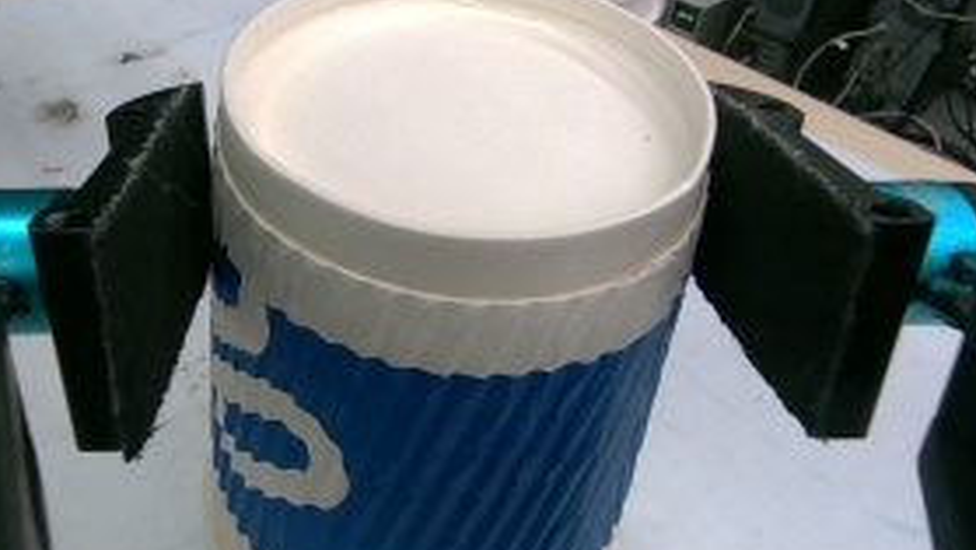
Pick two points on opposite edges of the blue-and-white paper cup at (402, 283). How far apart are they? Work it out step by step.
True size: about 5.5 cm
Opposite edges: (216, 279), (681, 289)
Size in the image = sqrt((681 - 216)^2 + (289 - 279)^2) = 465 px
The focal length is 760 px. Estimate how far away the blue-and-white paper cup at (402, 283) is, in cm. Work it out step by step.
Distance from the camera = focal length * true size / size in the image = 760 * 5.5 / 465 = 9.0 cm
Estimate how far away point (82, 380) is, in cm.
7.6
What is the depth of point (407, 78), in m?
0.098
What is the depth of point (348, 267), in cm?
7.7
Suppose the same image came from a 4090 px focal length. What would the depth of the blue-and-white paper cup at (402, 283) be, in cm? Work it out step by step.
Distance from the camera = focal length * true size / size in the image = 4090 * 5.5 / 465 = 48.4 cm
